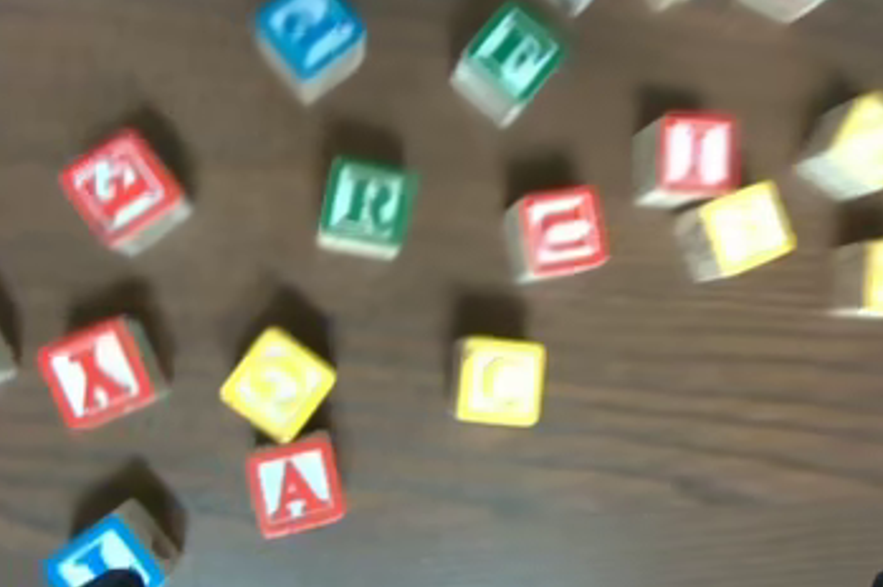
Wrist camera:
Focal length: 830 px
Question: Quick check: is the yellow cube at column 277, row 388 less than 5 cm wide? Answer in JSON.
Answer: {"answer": true}

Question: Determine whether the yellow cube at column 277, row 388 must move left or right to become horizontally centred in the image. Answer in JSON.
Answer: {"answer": "right"}

